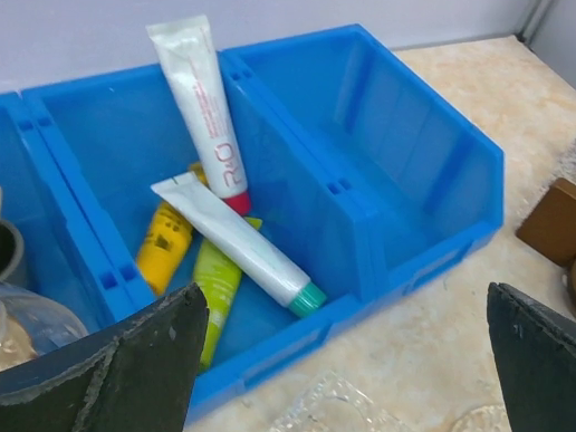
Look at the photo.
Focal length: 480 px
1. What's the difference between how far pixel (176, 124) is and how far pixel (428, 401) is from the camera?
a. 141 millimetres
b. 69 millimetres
b. 69 millimetres
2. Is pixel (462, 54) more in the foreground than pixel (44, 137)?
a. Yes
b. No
b. No
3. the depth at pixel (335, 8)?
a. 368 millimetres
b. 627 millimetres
b. 627 millimetres
